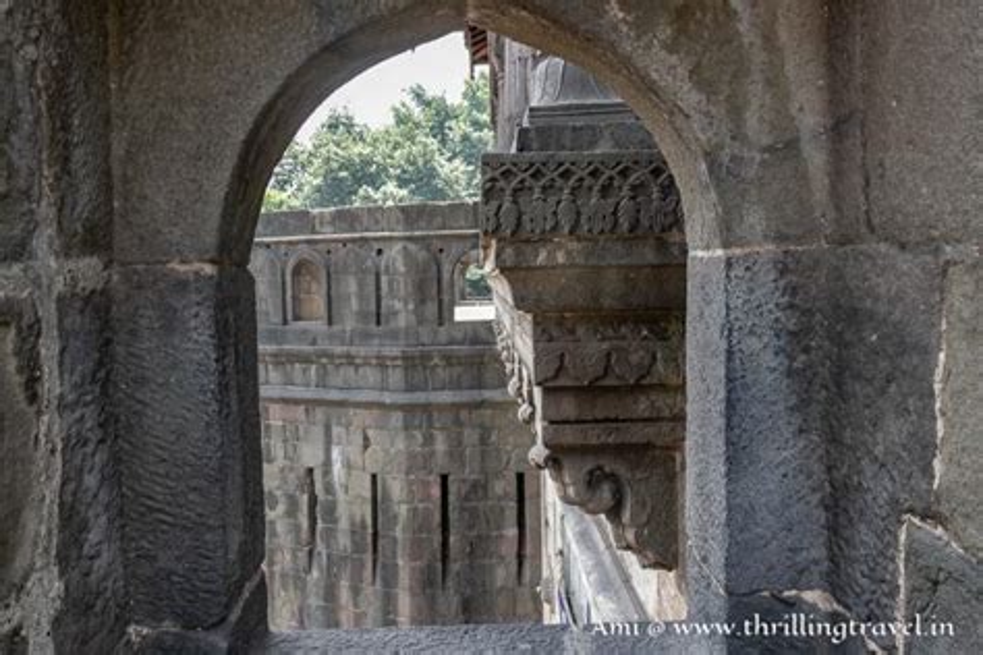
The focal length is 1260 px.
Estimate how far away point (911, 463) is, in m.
1.665
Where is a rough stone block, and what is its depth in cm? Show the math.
Pixel: (185, 440)
Edges: (181, 266), (193, 627)
Size in the image = sqrt((193 - 181)**2 + (627 - 266)**2) = 361 px
Actual size ~ 50.0 cm
Depth = focal length * actual size / size in the image = 1260 * 50.0 / 361 = 174.5 cm
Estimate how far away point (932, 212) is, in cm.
165.2
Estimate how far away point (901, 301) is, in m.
1.671
